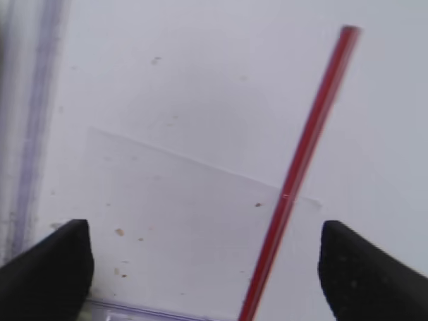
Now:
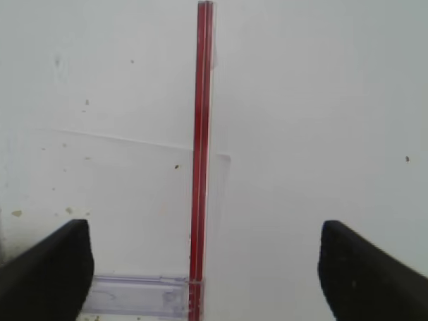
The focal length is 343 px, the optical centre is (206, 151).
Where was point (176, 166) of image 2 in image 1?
[257, 204]
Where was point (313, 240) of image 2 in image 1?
hidden
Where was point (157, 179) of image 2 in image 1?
[233, 214]
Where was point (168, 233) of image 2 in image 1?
[231, 273]
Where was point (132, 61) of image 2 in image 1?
[240, 78]
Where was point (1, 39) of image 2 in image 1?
[85, 19]
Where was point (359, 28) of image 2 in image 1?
out of view
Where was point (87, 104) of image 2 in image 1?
[173, 117]
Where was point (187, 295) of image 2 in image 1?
out of view
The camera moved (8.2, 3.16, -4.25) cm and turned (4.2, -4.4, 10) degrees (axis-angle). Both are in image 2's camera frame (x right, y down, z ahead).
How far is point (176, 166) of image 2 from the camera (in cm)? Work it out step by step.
Same point in image 1: (257, 204)
Lens distortion: small
With the camera's turn undone = (257, 204) rotated by (-4.2, 4.4, -10) degrees = (296, 219)
Parallax in x = 296 - 176 = 120 px
Pixels from centre = 296 - 206 = 90 px
Depth = (focal length * move right - pixels from centre * move ahead) / parallax = (343 * 8.2 - 90 * (-4.25)) / 120 = (2812.6 - (-382.5)) / 120 = 3195.1 / 120 = 26.6 cm
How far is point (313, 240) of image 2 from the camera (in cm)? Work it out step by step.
Same point in image 1: hidden, so can't triangulate
Depth: about 27.5 cm
